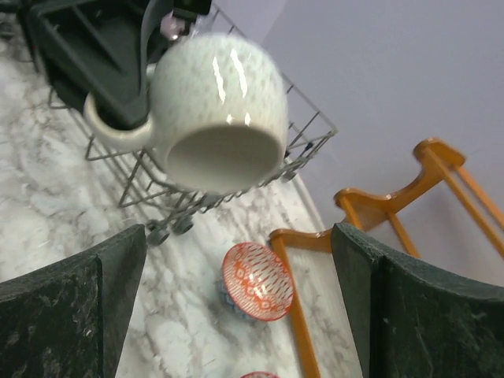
### To approach the handle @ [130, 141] from the side away from the white mug, do I come in from the right or left, in the camera view?
Left.

### If the arm slides the white mug to the right in the image, does that move it toward or away from the handle?
Away from.

